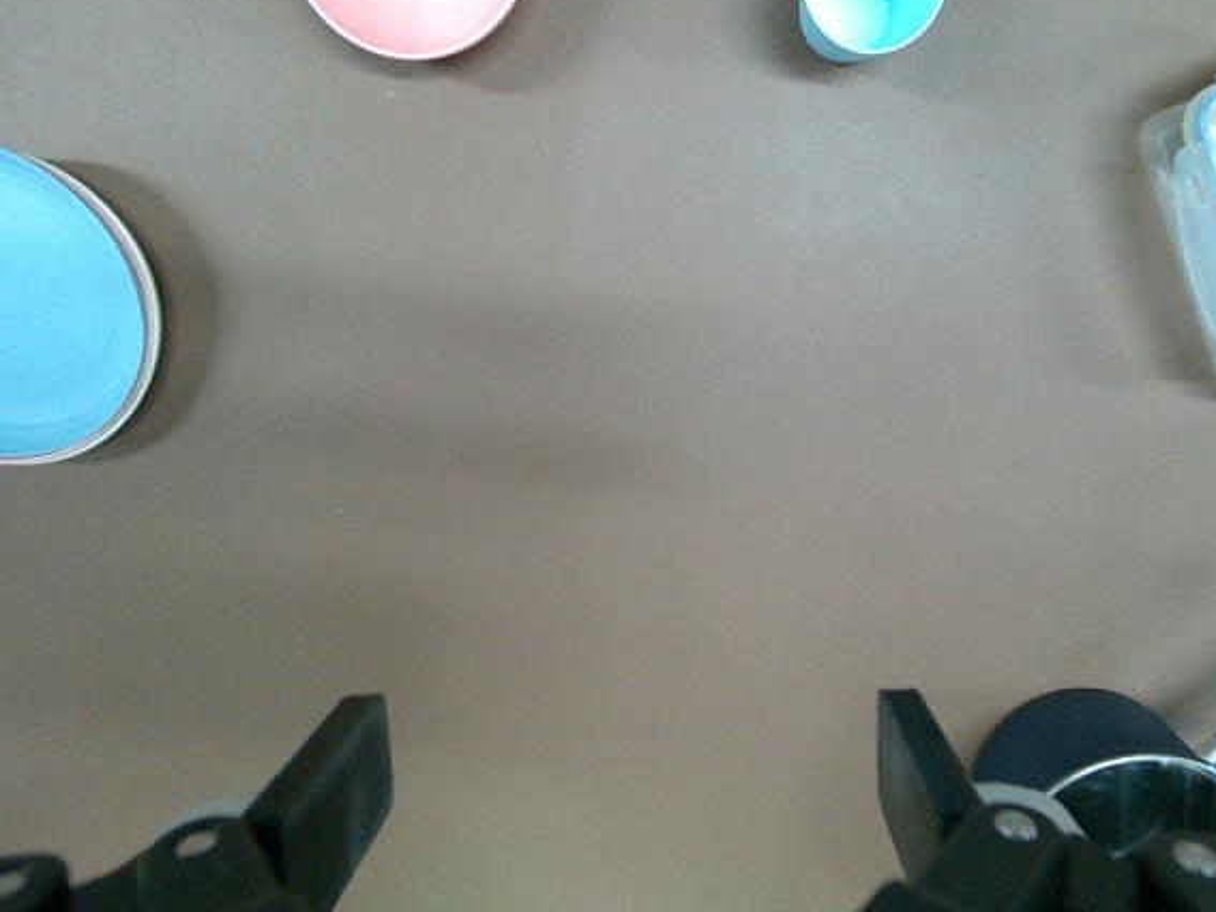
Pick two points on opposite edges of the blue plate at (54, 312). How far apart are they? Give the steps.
Real size ≈ 16.8 cm
Opposite edges: (81, 185), (81, 453)
Size in the image = 453 - 185 = 268 px
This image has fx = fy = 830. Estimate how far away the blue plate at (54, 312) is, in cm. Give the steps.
Distance = focal length · real size / size in the image = 830 · 16.8 / 268 = 52.0 cm
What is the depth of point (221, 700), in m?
0.600
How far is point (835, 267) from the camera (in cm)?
53.9
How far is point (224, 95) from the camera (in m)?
0.516
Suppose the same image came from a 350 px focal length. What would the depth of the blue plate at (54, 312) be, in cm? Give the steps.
Distance = focal length · real size / size in the image = 350 · 16.8 / 268 = 21.9 cm
